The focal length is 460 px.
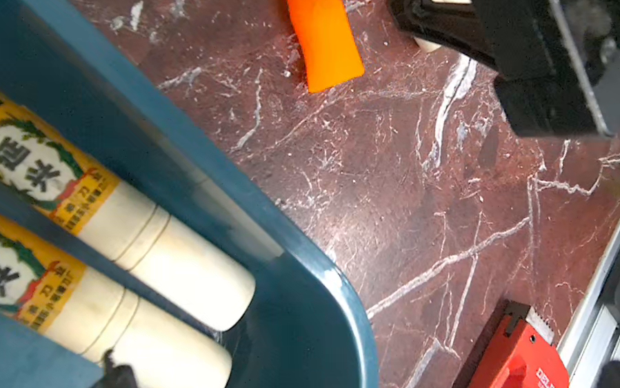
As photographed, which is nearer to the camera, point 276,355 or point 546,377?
point 276,355

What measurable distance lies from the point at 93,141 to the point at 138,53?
0.135ft

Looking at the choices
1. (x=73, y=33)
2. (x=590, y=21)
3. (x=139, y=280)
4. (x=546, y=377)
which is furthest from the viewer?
(x=546, y=377)

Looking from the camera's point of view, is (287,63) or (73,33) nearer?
(73,33)

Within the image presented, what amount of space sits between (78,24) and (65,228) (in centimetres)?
7.5

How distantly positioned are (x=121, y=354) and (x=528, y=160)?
0.253 metres

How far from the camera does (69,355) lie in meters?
0.189

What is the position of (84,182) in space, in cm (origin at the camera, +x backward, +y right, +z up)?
(-16.8, -7.5, 0.5)

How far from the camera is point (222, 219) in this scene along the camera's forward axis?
175 mm

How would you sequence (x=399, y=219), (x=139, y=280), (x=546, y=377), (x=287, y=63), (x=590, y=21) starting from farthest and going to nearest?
(x=546, y=377)
(x=399, y=219)
(x=287, y=63)
(x=139, y=280)
(x=590, y=21)

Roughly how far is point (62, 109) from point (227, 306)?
0.296 ft

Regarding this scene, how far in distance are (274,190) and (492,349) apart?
160 mm

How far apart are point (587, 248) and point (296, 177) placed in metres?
0.234

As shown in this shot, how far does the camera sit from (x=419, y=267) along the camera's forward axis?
26.2cm

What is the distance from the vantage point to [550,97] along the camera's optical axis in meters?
0.101

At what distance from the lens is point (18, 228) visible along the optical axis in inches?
6.62

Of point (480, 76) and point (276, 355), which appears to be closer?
point (276, 355)

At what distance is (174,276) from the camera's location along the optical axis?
18.3 cm

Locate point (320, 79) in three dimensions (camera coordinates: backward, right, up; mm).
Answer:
(-227, 6, 54)

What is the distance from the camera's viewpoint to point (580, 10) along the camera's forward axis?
0.093 metres

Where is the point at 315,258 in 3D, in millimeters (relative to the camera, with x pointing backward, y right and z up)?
(-153, 3, -18)

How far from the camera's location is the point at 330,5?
21.5 centimetres

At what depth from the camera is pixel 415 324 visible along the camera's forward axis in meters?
0.262
